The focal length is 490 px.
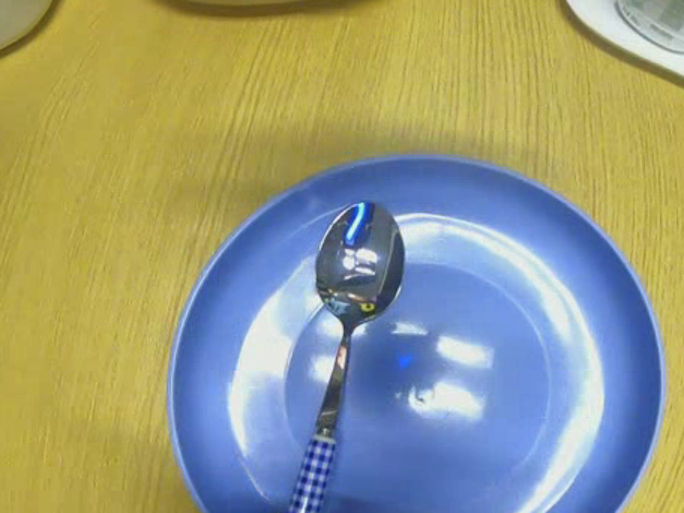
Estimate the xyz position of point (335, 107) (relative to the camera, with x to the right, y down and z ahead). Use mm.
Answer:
(-2, -89, 243)

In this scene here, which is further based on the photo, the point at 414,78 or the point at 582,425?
the point at 414,78

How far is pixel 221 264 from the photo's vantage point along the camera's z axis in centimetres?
19.0

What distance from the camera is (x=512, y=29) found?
254mm

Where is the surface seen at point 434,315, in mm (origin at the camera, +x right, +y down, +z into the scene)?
(39, 28, 205)

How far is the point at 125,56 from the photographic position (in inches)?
10.48

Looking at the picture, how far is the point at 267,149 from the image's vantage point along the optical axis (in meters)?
0.239

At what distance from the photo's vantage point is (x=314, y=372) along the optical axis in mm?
200

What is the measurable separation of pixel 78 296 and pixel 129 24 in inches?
8.33

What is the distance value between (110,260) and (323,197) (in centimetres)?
11.4

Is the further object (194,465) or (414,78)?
(414,78)

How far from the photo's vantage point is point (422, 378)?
198 mm

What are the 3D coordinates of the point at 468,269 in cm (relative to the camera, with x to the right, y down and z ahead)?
(5.5, 0.5, 20.8)

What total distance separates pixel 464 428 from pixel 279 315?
96 mm

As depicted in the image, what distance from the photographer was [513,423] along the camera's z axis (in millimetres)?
190

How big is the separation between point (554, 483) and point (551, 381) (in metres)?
0.052

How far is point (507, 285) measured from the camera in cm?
20.5

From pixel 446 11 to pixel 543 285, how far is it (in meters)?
0.195

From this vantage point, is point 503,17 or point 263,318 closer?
point 263,318

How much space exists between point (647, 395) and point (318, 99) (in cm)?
22.0

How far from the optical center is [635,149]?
0.229 meters
